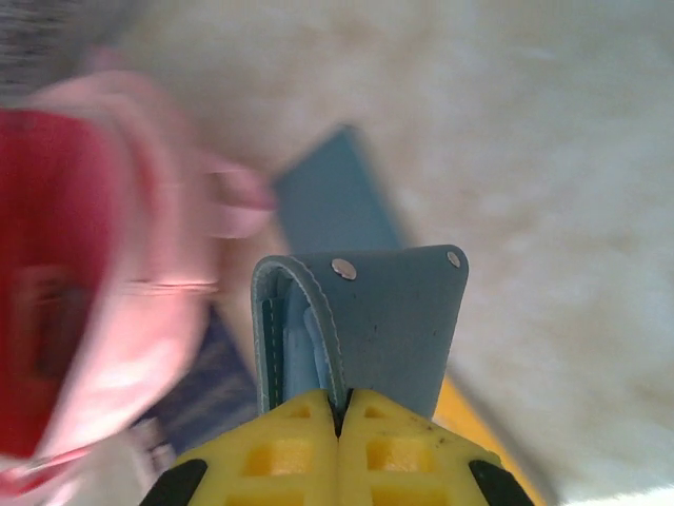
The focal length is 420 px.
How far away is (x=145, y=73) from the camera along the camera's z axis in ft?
1.546

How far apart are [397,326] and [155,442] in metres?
0.407

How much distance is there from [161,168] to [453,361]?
0.238 m

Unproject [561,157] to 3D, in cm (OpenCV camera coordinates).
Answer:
(13.4, -5.9, 24.5)

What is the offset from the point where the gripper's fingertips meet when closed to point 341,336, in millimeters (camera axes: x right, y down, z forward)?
(0, -17, 4)

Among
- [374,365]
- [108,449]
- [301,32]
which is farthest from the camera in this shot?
[108,449]

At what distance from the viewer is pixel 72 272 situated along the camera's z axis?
345 mm

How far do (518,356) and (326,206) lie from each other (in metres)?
0.171

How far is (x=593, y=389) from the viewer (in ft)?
0.759

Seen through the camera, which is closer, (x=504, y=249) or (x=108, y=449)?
(x=504, y=249)

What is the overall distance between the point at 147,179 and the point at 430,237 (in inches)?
7.81

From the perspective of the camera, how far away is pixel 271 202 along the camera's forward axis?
36.3cm

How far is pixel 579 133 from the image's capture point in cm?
24.1

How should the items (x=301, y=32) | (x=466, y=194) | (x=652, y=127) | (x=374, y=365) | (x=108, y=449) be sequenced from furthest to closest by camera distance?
(x=108, y=449) → (x=301, y=32) → (x=466, y=194) → (x=652, y=127) → (x=374, y=365)

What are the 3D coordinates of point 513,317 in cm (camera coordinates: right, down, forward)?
(10.9, 3.7, 25.5)

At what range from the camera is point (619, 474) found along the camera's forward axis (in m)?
0.223

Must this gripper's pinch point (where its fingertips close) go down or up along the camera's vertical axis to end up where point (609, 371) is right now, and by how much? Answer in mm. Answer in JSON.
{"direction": "down", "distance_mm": 28}

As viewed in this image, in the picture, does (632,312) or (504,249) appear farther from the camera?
(504,249)

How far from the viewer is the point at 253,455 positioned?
6.9 cm

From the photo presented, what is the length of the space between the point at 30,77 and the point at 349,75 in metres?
0.493

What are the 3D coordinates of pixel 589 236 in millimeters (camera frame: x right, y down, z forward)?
(145, -12, 236)

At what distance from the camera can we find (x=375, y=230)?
298 mm

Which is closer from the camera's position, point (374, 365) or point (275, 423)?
point (275, 423)

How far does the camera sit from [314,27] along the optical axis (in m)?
0.346

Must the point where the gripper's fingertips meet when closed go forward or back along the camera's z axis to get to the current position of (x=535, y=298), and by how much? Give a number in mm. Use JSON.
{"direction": "forward", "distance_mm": 156}

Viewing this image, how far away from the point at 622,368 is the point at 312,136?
267 mm

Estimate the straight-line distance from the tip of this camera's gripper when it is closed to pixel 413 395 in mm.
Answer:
36
